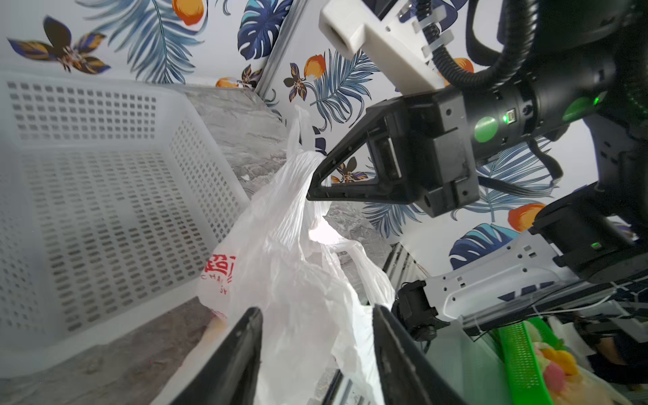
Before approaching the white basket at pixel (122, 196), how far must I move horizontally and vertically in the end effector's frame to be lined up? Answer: 31.3 cm to the left, 8.2 cm down
